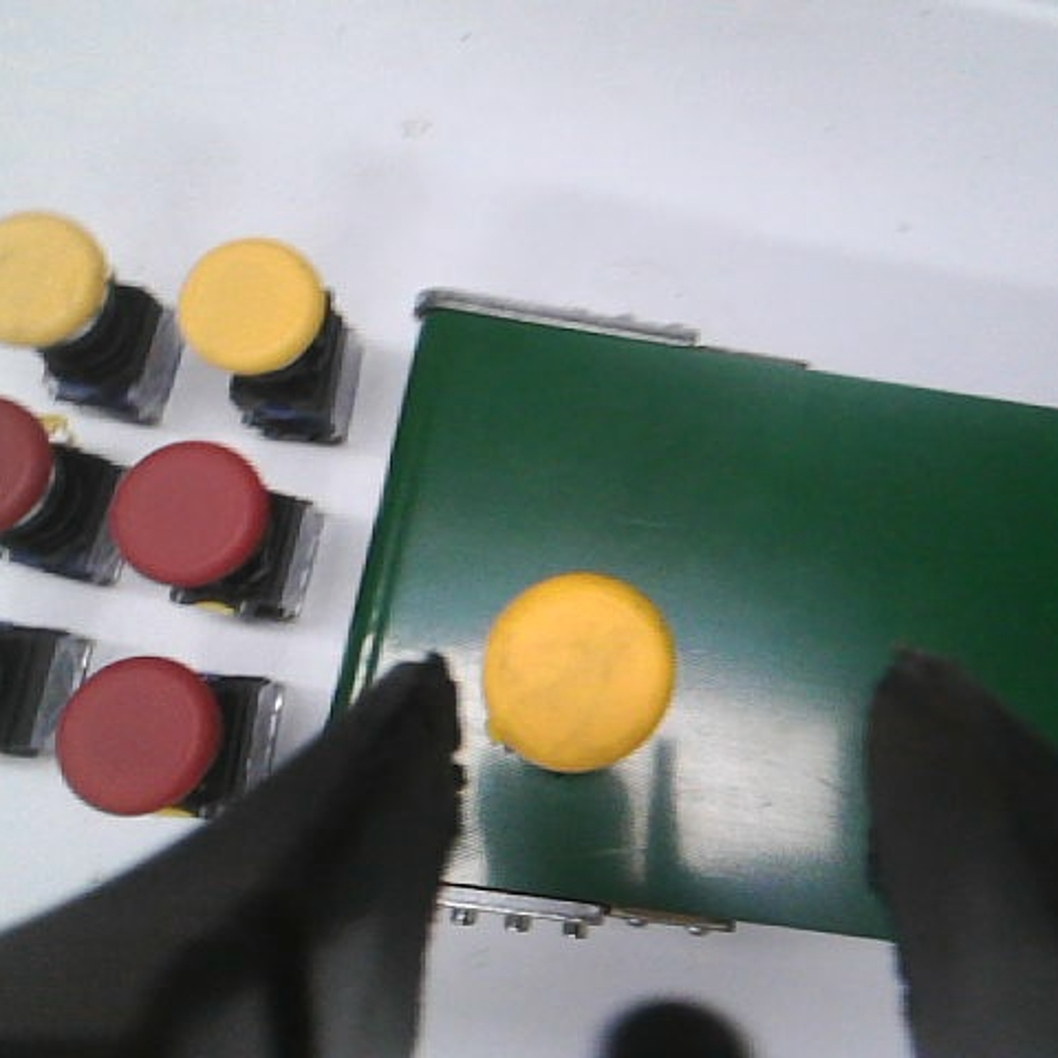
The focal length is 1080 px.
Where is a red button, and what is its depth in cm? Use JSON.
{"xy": [139, 728], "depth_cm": 26.6}
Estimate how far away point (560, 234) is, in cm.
38.9
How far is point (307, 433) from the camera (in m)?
0.352
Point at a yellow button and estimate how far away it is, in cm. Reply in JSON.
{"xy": [580, 655], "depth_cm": 21.0}
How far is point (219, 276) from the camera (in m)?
0.294
